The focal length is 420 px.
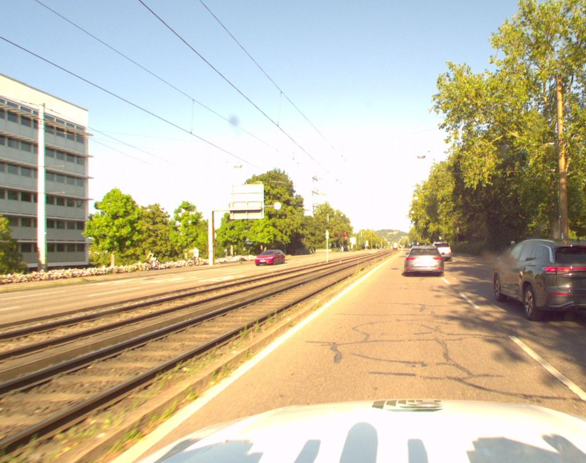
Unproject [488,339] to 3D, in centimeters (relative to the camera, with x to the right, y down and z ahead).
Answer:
(308, 170, 611)

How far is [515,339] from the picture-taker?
603 centimetres

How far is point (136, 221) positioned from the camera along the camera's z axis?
130 feet

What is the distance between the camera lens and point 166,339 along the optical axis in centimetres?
902

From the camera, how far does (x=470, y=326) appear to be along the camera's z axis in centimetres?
719

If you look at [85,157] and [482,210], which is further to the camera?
[85,157]

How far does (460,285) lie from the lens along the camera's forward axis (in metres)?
14.4

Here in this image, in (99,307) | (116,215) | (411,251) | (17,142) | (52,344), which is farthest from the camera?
(17,142)

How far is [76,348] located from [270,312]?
15.7ft

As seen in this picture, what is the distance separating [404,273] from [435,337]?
15691mm

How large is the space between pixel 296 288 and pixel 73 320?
8.31m

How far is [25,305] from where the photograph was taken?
17418 mm

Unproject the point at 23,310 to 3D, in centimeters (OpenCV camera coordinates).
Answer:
(-789, 245, 1551)

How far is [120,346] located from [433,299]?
732 cm

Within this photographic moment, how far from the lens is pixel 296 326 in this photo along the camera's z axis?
812 cm

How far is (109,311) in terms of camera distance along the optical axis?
13.5m

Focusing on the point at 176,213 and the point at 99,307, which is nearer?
the point at 99,307

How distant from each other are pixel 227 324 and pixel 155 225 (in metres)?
59.9

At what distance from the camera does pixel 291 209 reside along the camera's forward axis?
76.8 m

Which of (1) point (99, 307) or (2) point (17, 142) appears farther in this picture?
(2) point (17, 142)

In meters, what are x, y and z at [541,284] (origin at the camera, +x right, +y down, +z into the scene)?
(4.40, 0.93, 6.63)

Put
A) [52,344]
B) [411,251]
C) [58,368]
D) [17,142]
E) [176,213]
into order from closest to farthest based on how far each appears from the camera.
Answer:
[58,368] < [52,344] < [411,251] < [176,213] < [17,142]

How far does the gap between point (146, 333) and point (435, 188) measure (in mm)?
70381
